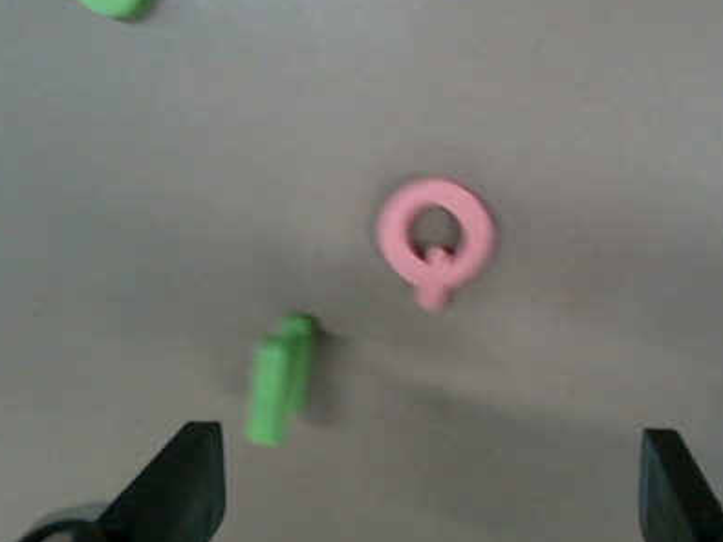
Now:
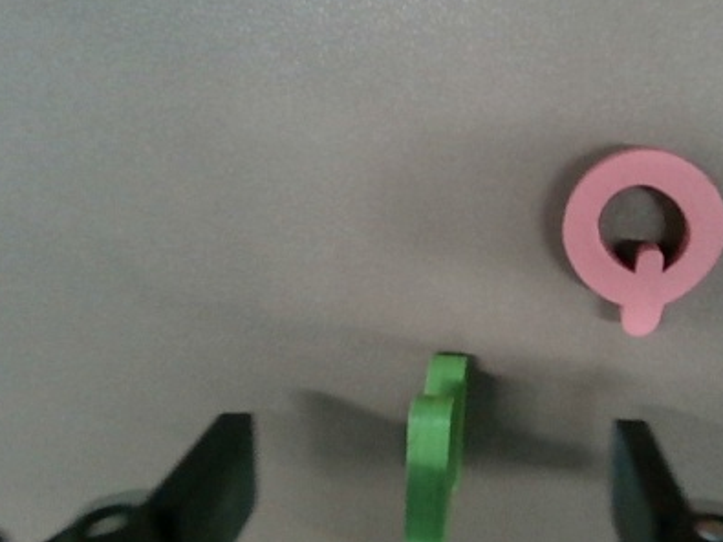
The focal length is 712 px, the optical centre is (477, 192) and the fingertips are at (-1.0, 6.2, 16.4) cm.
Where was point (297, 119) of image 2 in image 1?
[201, 138]
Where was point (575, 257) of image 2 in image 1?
[386, 250]
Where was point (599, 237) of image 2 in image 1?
[403, 237]
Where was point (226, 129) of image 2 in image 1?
[148, 140]
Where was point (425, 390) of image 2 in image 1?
[274, 334]
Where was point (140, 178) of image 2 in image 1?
[80, 170]
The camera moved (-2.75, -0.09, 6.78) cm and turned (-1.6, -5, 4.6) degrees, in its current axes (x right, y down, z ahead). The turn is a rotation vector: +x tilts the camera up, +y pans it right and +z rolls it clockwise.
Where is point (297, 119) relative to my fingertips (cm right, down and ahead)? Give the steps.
In image 1: (201, 138)
Lens distortion: small, but the parallax is too slight for a reliable depth
Depth by eye: about 15.6 cm
Right of the camera = (x - centre x) * depth / focal length = (297 - 477) * 15.6 / 712 = -3.9 cm
Down from the camera = (y - centre y) * depth / focal length = (119 - 192) * 15.6 / 712 = -1.6 cm
From the fingertips = (right, down, depth) - fingertips = (-3.9, -1.6, 15.6) - (-1.0, 6.2, 16.4) = (-2.9, -7.8, -0.8) cm
Between the fingers? no
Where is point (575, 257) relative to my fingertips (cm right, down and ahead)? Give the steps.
In image 1: (386, 250)
Lens distortion: small
Corrected for the turn = (386, 250) rotated by (1.6, 5, -4.6) degrees = (453, 234)
Disparity in x = 453 - 575 = -122 px
Pixels from centre = 453 - 477 = -24 px
Depth = (focal length * move right - pixels from centre * move ahead) / disparity = (712 * (-2.75) - (-24) * 6.78) / (-122) = (-1958 - (-162.72)) / (-122) = -1795.28 / (-122) = 14.7 cm
Right of the camera = (x - centre x) * depth / focal length = (575 - 477) * 14.7 / 712 = 2.0 cm
Down from the camera = (y - centre y) * depth / focal length = (257 - 192) * 14.7 / 712 = 1.3 cm
From the fingertips = (right, down, depth) - fingertips = (2.0, 1.3, 14.7) - (-1.0, 6.2, 16.4) = (3.0, -4.9, -1.7) cm
Between the fingers? no
